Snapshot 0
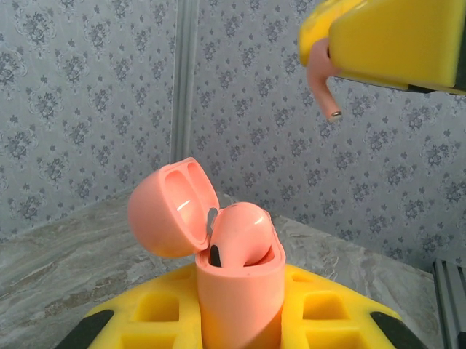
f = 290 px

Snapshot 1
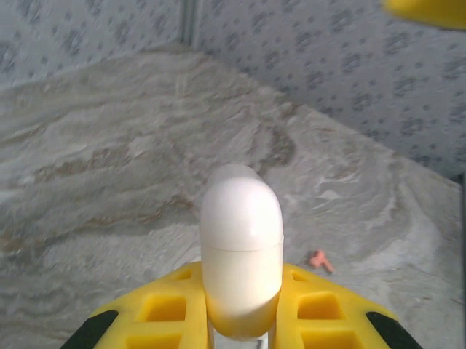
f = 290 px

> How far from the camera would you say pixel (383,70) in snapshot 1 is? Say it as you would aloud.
Twenty-three inches.
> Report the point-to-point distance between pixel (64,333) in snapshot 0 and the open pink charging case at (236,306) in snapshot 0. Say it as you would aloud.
Seventeen inches.
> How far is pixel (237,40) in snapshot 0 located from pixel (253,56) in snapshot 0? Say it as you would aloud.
Two inches.
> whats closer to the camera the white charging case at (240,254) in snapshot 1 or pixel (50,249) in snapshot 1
The white charging case at (240,254) in snapshot 1.
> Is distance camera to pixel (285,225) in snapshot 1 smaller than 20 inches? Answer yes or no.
Yes.
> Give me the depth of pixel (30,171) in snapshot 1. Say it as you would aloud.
Fourteen inches.
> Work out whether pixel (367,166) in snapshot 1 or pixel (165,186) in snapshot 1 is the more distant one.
Pixel (367,166) in snapshot 1.
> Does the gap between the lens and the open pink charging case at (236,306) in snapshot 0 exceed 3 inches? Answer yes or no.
No.
